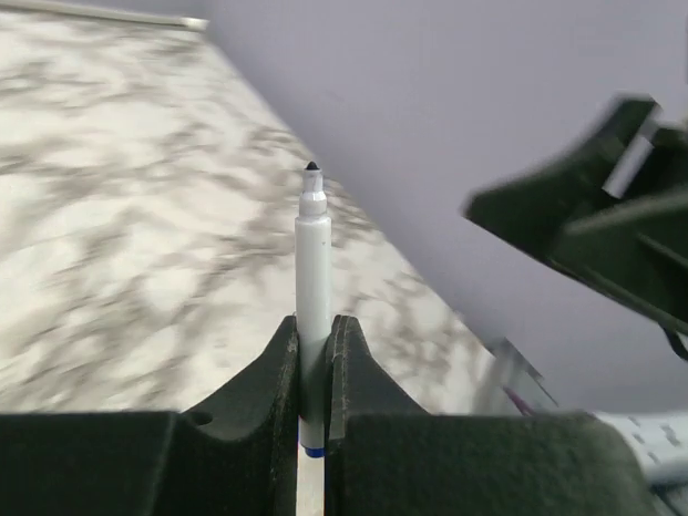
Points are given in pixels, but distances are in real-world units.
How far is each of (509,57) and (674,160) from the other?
480 mm

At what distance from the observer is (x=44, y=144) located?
46.5cm

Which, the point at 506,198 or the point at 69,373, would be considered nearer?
the point at 506,198

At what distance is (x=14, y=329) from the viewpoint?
34.3 centimetres

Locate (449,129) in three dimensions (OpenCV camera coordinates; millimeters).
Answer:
(152, -186, 694)

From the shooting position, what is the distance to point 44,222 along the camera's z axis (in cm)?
41.3

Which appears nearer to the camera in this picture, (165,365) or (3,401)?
(3,401)

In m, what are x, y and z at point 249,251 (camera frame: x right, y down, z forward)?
(-0.108, -0.007, 0.554)

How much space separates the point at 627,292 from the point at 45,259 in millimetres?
410

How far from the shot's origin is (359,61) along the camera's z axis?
0.714 meters

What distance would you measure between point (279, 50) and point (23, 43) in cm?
35.1

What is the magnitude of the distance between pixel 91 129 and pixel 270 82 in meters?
0.340

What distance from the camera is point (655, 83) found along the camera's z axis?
1.883ft

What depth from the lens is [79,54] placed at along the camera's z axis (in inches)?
23.10

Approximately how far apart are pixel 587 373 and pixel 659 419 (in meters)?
0.287

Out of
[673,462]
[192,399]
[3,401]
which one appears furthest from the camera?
[673,462]

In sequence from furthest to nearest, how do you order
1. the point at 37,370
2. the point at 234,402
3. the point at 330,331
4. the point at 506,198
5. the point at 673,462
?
the point at 673,462
the point at 37,370
the point at 506,198
the point at 330,331
the point at 234,402

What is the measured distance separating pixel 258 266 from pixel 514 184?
369 mm

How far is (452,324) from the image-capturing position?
2.436 ft

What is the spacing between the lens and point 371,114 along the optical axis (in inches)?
28.86

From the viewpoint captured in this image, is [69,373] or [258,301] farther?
[258,301]

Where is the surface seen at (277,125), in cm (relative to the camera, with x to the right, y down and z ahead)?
(-10.9, -21.6, 78.9)

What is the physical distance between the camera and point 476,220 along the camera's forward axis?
228 millimetres
